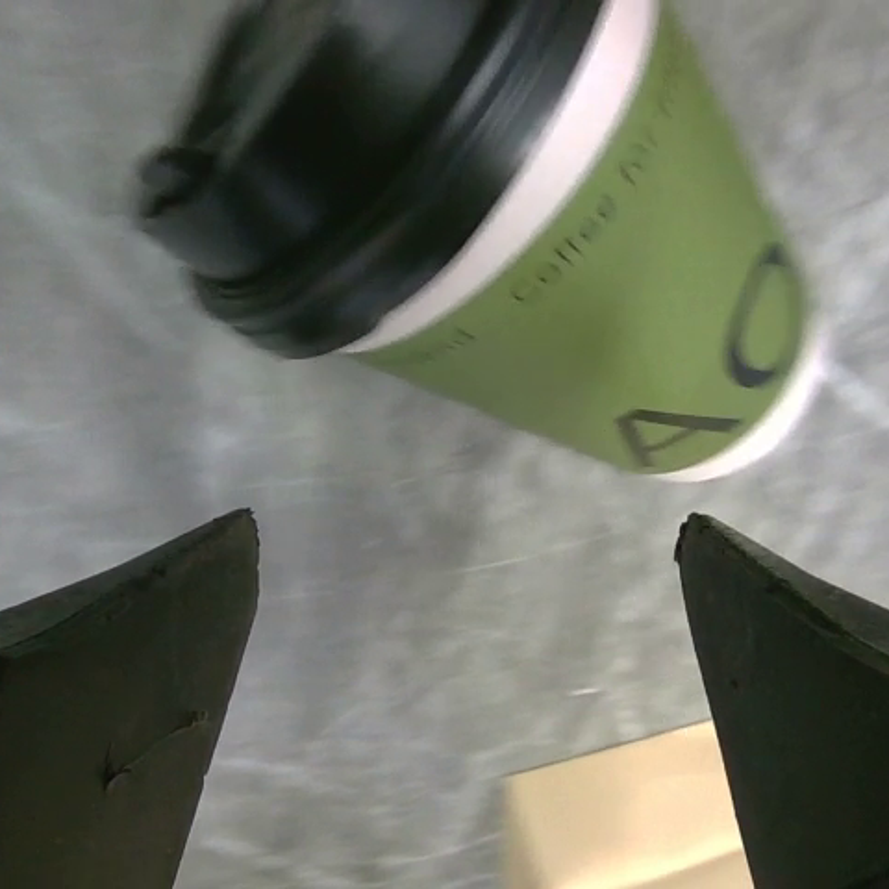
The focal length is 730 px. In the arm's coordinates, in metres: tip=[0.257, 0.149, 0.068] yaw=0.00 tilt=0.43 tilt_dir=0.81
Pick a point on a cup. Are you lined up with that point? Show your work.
Cup: at (493, 202)
Going straight down, the gripper lands at: (407, 392)
Offset right in the picture ≈ -0.002 m
Offset up in the picture ≈ 0.073 m
Picture right, in the arm's axes = (cos(yaw), sin(yaw)) = (cos(0.00), sin(0.00)) = (1.000, 0.000)
Picture up, in the arm's axes = (-sin(yaw), cos(yaw)) = (0.000, 1.000)
Move = offset right × picture right + offset up × picture up = -0.002 × (1.000, 0.000) + 0.073 × (0.000, 1.000) = (-0.002, 0.073) m
Goal = tip + move = (0.257, 0.149) + (-0.002, 0.073) = (0.255, 0.222) m
Length of the move = √((-0.002)² + 0.073²) = 0.073 m
Lined up (within 0.02 m)? 0.073 ≥ 0.02, so no
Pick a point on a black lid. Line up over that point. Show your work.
Black lid: at (354, 137)
Going straight down, the gripper lands at: (407, 392)
Offset right in the picture ≈ -0.018 m
Offset up in the picture ≈ 0.080 m
Picture right, in the arm's axes = (cos(yaw), sin(yaw)) = (cos(0.00), sin(0.00)) = (1.000, 0.000)
Picture up, in the arm's axes = (-sin(yaw), cos(yaw)) = (0.000, 1.000)
Move = offset right × picture right + offset up × picture up = -0.018 × (1.000, 0.000) + 0.080 × (0.000, 1.000) = (-0.018, 0.080) m
Goal = tip + move = (0.257, 0.149) + (-0.018, 0.080) = (0.239, 0.229) m
Length of the move = √((-0.018)² + 0.080²) = 0.082 m
Lined up before the move (within 0.02 m)? 0.082 ≥ 0.02, so no
